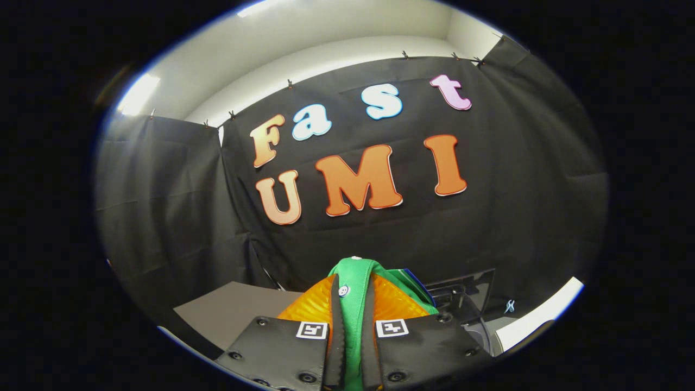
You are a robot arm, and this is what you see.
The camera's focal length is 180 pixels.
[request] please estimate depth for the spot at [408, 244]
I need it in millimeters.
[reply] 865 mm
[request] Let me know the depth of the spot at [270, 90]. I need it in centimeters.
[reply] 112.7 cm
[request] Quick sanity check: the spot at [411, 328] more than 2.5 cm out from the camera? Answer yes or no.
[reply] yes
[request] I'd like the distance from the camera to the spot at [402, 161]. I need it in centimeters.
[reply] 83.6 cm
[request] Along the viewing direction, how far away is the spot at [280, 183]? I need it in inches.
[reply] 40.6 in
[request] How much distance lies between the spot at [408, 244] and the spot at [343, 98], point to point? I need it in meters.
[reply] 1.038 m
